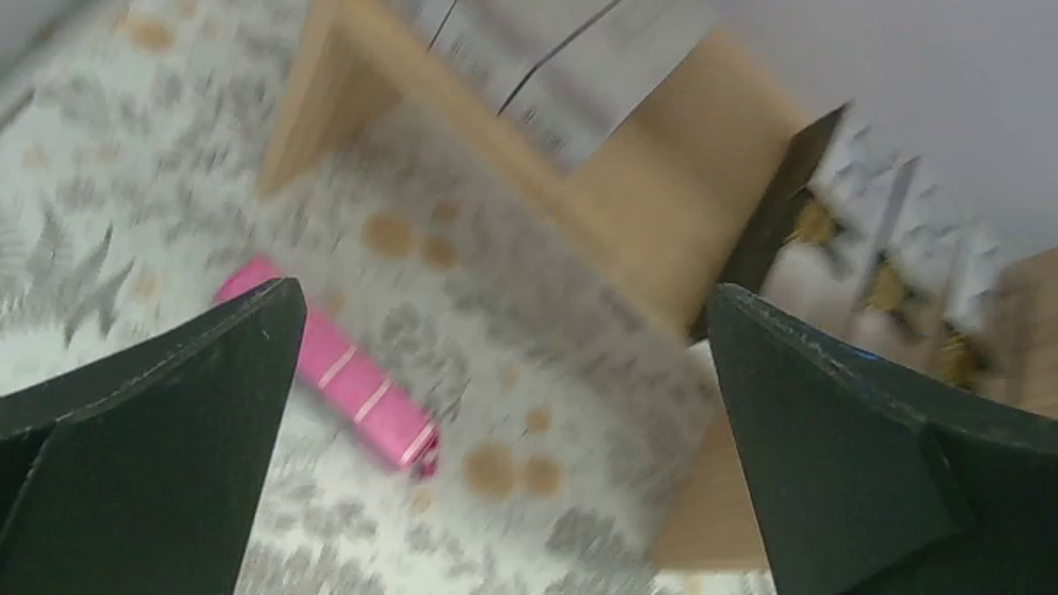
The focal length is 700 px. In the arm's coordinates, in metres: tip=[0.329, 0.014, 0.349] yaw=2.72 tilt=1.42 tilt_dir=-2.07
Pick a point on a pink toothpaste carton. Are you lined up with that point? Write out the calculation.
Pink toothpaste carton: pixel (349, 378)
Spot straight below the gripper: (250, 497)
Offset right in the image ~ 0.039 m
Offset up in the image ~ 0.067 m
Image right, in the arm's axes = (cos(yaw), sin(yaw)) = (cos(2.72), sin(2.72)) = (-0.912, 0.409)
Image up, in the arm's axes = (-sin(yaw), cos(yaw)) = (-0.409, -0.912)
Move = offset right * image right + offset up * image up = 0.039 * (-0.912, 0.409) + 0.067 * (-0.409, -0.912) = (-0.063, -0.045) m
New position = tip + move = (0.329, 0.014) + (-0.063, -0.045) = (0.266, -0.031) m
Distance to move = sqrt((-0.063)**2 + (-0.045)**2) = 0.077 m
Lined up (within 0.02 m)? 0.077 >= 0.02, so no
